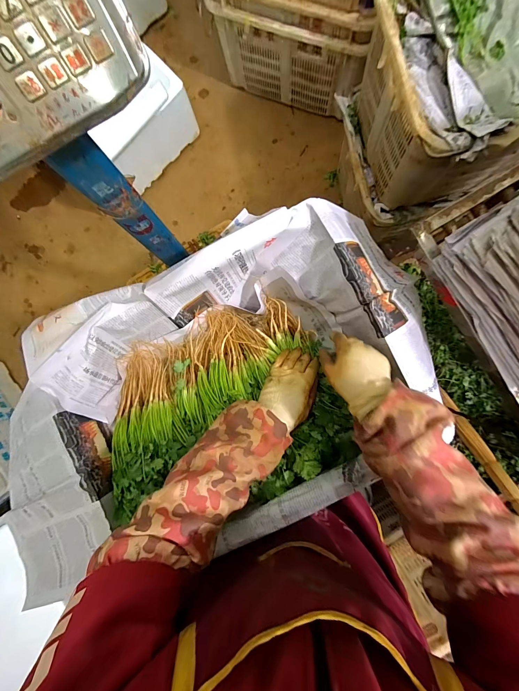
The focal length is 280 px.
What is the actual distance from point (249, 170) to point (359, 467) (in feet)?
4.723

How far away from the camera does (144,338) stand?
1.756 feet

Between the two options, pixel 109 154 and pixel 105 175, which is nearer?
pixel 105 175

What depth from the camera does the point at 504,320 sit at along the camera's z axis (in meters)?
0.442

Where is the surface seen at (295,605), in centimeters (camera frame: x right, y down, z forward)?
(2.9, 21.3, 22.8)

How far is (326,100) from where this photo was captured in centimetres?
125.9

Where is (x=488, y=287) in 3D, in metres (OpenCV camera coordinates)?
(0.351, -0.089, 0.427)

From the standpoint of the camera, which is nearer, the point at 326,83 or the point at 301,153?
the point at 326,83

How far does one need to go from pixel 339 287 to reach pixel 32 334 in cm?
55.2

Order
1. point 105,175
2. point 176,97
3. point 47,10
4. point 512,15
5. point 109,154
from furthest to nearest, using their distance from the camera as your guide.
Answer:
1. point 176,97
2. point 109,154
3. point 512,15
4. point 105,175
5. point 47,10

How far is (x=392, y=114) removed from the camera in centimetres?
73.1

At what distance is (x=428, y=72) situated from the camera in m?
0.678

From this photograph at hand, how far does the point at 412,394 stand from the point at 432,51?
2.849 feet

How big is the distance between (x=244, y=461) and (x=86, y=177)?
1.381 feet

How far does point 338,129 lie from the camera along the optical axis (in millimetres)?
1341

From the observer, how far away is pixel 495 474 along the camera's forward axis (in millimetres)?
837

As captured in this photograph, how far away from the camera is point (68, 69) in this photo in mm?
225

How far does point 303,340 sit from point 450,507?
1.093 feet

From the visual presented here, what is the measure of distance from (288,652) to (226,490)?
0.591 ft

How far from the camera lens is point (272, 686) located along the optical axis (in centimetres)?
18.4

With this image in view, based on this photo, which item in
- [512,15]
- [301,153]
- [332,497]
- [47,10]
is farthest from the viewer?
[301,153]

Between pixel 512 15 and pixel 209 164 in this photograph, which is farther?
pixel 209 164

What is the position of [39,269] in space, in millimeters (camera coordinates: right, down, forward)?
(-1120, -386, 1418)
